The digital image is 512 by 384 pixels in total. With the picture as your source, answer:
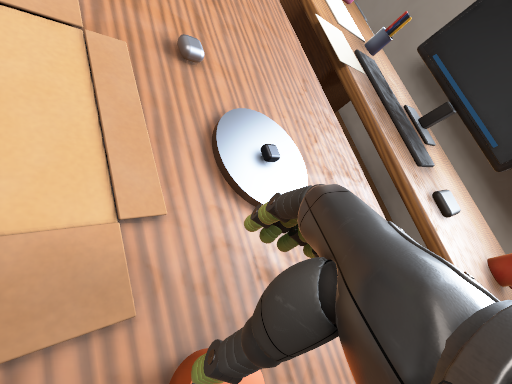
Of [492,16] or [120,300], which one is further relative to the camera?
[492,16]

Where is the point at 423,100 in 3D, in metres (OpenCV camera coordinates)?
(1.370, -0.748, 2.177)

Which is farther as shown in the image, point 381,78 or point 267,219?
point 381,78

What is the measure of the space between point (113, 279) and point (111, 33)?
28.2 centimetres

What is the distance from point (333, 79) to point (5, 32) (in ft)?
5.06

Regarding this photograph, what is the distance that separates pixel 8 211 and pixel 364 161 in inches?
106.02

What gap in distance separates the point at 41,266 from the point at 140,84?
0.21 meters

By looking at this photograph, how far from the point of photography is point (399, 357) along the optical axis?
62mm

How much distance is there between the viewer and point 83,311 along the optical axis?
0.591ft

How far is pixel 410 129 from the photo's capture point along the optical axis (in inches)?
39.23

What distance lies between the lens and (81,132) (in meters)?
0.23

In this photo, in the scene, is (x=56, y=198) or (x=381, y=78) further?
(x=381, y=78)

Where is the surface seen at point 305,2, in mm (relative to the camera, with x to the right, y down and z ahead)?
(190, -727, 1021)

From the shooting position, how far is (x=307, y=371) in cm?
27.5

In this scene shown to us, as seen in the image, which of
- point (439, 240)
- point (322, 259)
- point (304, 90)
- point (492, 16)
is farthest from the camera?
point (492, 16)

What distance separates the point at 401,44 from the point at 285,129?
8.094 ft

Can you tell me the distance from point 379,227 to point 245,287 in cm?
20.3

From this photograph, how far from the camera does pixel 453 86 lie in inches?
41.43

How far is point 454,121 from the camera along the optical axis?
6.669ft

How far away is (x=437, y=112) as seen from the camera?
3.604 ft

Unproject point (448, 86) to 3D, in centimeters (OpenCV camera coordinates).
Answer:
(77.6, -42.5, 107.3)

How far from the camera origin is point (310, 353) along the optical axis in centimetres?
28.7

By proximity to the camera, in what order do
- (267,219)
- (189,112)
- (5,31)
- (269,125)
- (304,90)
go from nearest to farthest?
(267,219), (5,31), (189,112), (269,125), (304,90)
